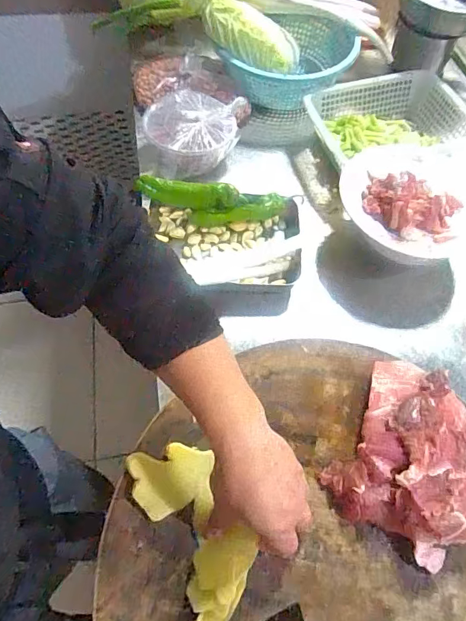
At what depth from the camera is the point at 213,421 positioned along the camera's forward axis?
14.42 inches

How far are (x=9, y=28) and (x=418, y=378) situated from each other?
1275 mm

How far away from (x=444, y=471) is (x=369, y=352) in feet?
0.557

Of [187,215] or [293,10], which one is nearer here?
[187,215]

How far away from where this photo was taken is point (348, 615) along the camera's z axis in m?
0.414

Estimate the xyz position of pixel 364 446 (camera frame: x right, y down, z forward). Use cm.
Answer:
(14.4, 14.7, 45.4)

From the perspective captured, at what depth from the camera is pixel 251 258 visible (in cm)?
68.8

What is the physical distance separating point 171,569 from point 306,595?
5.27 inches

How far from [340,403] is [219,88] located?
28.22 inches

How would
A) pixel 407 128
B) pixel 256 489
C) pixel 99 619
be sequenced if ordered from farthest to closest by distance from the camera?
pixel 407 128 > pixel 99 619 > pixel 256 489

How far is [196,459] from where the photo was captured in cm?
47.7

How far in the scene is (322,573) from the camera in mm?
431

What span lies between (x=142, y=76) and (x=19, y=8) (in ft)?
1.505

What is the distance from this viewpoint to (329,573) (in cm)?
43.1

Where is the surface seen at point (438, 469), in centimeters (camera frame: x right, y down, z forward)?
(21.1, 16.2, 42.3)

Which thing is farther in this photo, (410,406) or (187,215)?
(187,215)

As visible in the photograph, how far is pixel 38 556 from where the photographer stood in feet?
1.385

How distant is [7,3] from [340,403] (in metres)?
1.248

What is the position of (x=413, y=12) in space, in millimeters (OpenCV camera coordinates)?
(371, -612, 805)

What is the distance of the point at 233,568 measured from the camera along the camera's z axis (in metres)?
0.406

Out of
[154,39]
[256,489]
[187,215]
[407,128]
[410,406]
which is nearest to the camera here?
[256,489]

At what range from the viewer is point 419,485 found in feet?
1.376

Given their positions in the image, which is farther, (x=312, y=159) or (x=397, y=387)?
(x=312, y=159)
